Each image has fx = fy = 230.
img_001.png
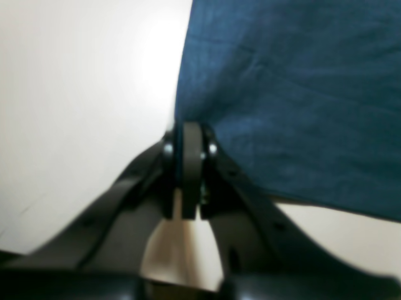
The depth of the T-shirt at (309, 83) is 0.161m.
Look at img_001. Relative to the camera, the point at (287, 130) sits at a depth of 0.150m.
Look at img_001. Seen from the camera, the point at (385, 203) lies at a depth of 0.152m.
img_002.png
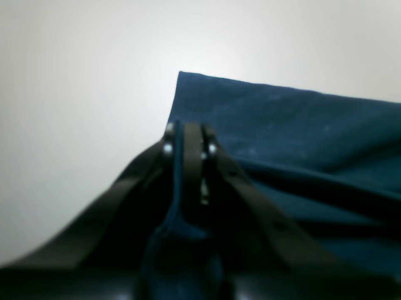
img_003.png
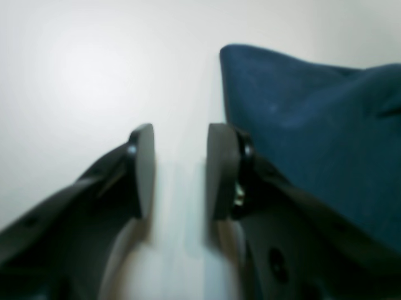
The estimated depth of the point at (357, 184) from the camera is 0.147m.
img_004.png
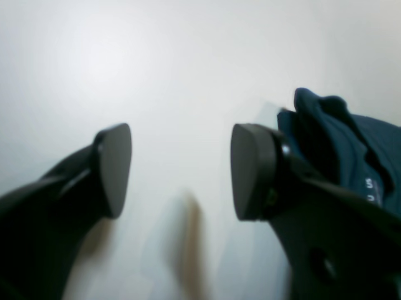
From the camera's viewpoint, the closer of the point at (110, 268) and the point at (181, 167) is the point at (110, 268).
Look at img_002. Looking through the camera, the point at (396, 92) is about 0.179m away.
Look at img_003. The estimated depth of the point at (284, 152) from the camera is 0.138m.
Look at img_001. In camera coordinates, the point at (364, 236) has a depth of 0.146m.
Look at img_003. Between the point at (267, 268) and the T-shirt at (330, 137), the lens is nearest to the point at (267, 268).
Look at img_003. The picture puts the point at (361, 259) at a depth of 0.048m.
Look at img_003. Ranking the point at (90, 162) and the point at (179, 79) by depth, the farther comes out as the point at (179, 79).
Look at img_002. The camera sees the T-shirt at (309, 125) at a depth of 0.166m.
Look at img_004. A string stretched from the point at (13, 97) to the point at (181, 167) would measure 0.112m.
